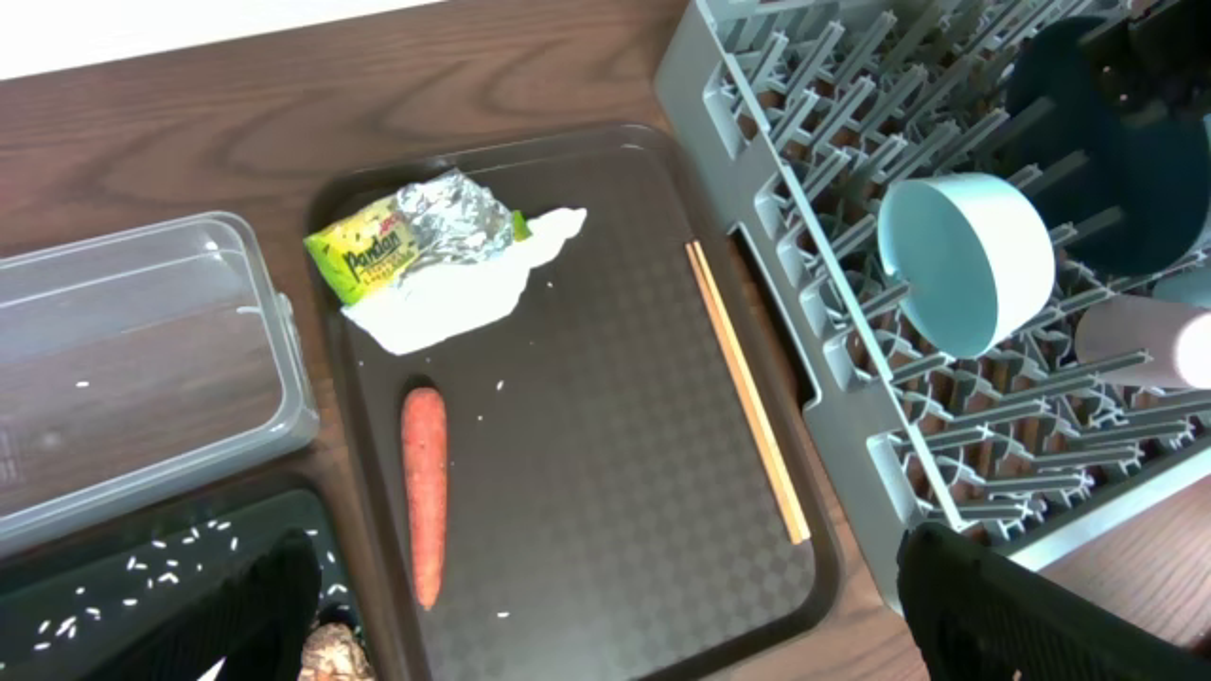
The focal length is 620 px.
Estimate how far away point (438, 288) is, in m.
0.425
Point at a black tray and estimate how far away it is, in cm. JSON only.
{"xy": [629, 574], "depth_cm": 41.2}
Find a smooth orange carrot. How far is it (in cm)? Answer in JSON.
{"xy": [422, 419], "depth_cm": 39.1}
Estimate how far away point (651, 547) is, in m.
0.420
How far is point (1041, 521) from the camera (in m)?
0.462
